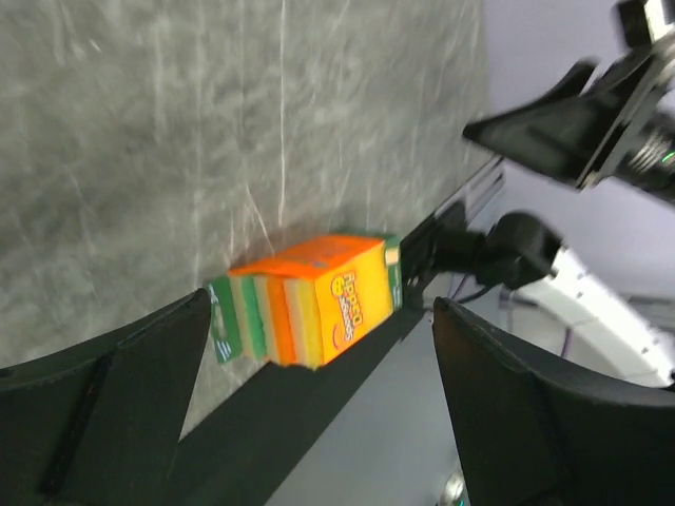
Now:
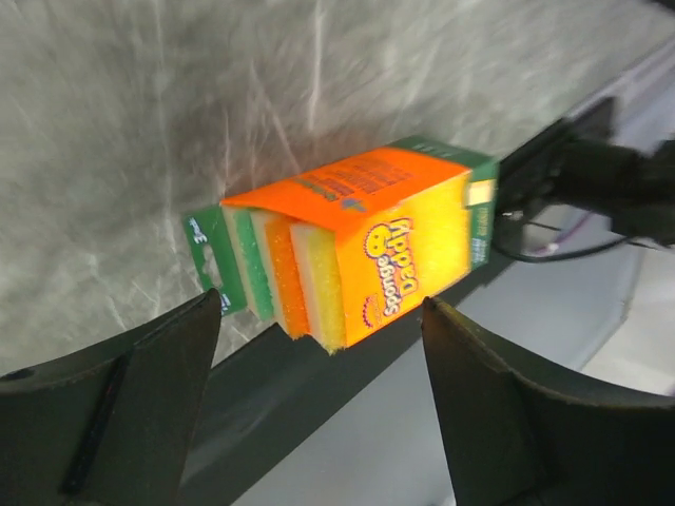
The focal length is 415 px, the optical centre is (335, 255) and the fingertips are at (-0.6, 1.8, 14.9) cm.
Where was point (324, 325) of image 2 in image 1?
[309, 348]
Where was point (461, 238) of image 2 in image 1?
[385, 287]
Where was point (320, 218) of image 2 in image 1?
[301, 273]
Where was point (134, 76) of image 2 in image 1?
[183, 193]
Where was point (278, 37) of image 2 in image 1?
[261, 169]
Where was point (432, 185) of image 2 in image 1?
[364, 250]
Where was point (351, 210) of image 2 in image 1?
[320, 267]
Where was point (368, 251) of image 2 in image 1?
[333, 293]
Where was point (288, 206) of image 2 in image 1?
[278, 268]
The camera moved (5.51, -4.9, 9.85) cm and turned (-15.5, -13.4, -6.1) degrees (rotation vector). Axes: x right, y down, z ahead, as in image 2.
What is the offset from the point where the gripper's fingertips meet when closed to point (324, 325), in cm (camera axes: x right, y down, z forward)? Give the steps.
Match in image 1: (309, 348)
Lens distortion: small
Without the rotation = (309, 348) rotated by (15.5, 13.4, 6.1) degrees = (403, 236)
Disparity in y = 236 - 325 = -89 px
Pixels from centre = 236 - 255 = -19 px
Depth = (focal length × move down - pixels from centre × move ahead) / disparity = (415 × (-4.9) - (-19) × 9.85) / (-89) = (-2033.5 - (-187.15)) / (-89) = -1846.35 / (-89) = 20.7 cm
Right of the camera = (x - centre x) × depth / focal length = (324 - 335) × 20.7 / 415 = -0.5 cm
Down from the camera = (y - centre y) × depth / focal length = (325 - 255) × 20.7 / 415 = 3.5 cm
Offset = (right, down, depth) - fingertips = (-0.5, 3.5, 20.7) - (-0.6, 1.8, 14.9) = (0.1, 1.7, 5.8) cm
Would closing now pinch that exact spot? no
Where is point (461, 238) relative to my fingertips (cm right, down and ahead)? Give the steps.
Match in image 1: (385, 287)
Lens distortion: small
Without the rotation = (385, 287) rotated by (15.5, 13.4, 6.1) degrees = (492, 183)
Disparity in y = 183 - 238 = -55 px
Pixels from centre = 183 - 255 = -72 px
Depth = (focal length × move down - pixels from centre × move ahead) / disparity = (415 × (-4.9) - (-72) × 9.85) / (-55) = (-2033.5 - (-709.2)) / (-55) = -1324.3 / (-55) = 24.1 cm
Right of the camera = (x - centre x) × depth / focal length = (461 - 335) × 24.1 / 415 = 7.3 cm
Down from the camera = (y - centre y) × depth / focal length = (238 - 255) × 24.1 / 415 = -1.0 cm
Offset = (right, down, depth) - fingertips = (7.3, -1.0, 24.1) - (-0.6, 1.8, 14.9) = (7.9, -2.8, 9.2) cm
Would closing now pinch that exact spot? no
